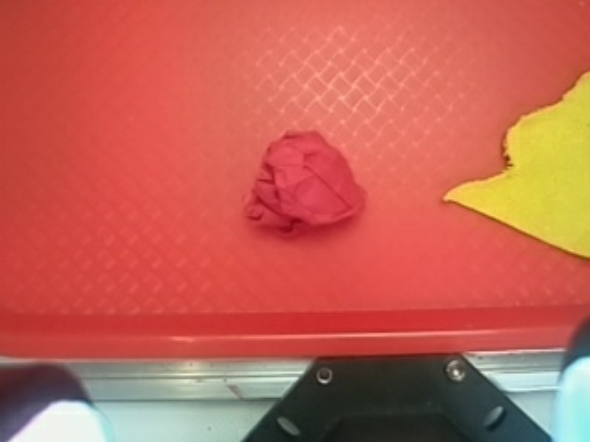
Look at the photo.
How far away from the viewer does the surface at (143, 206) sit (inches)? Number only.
11.7
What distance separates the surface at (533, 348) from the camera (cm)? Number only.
27.0
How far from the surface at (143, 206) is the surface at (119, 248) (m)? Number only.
0.023
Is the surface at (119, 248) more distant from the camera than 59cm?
no
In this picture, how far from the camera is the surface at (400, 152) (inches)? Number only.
11.4
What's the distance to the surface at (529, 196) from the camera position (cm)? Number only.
28.1
